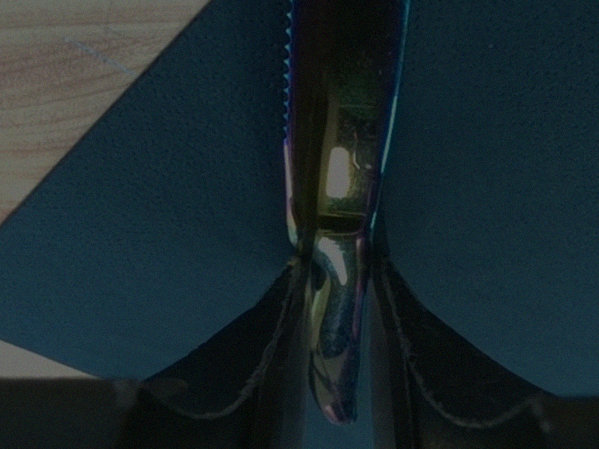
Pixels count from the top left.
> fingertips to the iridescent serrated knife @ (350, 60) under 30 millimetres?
no
